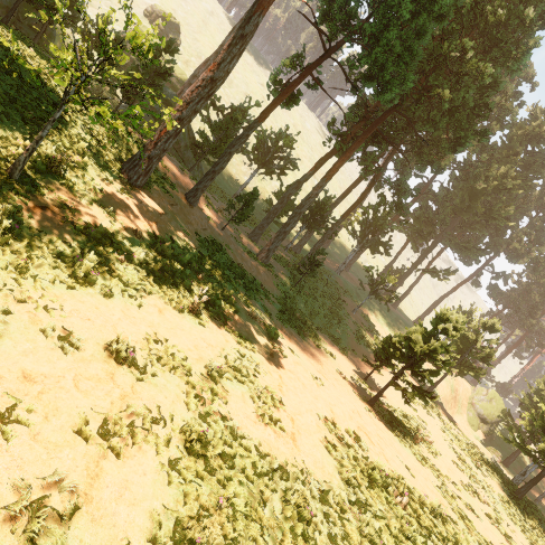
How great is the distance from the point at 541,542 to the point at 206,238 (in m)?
23.4

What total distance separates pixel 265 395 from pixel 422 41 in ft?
66.1

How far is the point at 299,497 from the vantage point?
7006 millimetres

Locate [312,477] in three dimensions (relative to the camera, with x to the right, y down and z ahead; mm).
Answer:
(799, 4288, 8100)

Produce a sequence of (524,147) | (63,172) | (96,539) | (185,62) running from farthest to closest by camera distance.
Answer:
(185,62), (524,147), (63,172), (96,539)

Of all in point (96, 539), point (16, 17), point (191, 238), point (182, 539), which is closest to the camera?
point (96, 539)

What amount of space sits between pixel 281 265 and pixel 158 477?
82.3 ft

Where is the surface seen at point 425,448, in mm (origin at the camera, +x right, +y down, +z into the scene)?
(7561, 8697, 19582)

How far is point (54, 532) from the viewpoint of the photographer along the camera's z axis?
391 cm

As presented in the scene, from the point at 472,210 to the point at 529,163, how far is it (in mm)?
8725

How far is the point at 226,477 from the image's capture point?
6.27 metres

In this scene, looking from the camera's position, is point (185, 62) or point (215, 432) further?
point (185, 62)

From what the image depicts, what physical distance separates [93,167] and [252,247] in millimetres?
16605

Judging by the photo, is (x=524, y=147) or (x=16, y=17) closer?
(x=16, y=17)

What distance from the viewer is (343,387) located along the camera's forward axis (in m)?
17.8

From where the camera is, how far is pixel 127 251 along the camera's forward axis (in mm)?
10897

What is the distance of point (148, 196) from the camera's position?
15524 millimetres

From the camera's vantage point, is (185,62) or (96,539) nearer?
(96,539)

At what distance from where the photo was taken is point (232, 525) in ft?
18.6

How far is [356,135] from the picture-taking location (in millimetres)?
29151

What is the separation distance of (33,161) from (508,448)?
53313 mm

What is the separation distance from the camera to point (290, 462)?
8.10 meters

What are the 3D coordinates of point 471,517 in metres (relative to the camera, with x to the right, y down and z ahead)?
(7.73, 9.55, 15.79)
